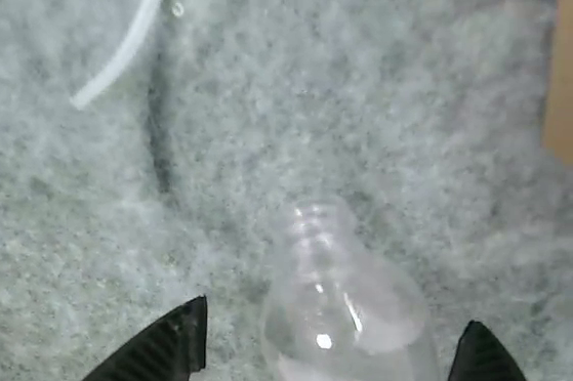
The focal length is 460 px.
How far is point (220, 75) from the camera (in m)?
0.115
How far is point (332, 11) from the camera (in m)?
0.107
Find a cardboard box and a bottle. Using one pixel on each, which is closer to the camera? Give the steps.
Cardboard box: pixel (558, 126), depth ≈ 10.9 cm
Bottle: pixel (349, 344), depth ≈ 13.9 cm
Comparison: 10.9 < 13.9
Closer: cardboard box
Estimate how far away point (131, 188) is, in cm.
12.9
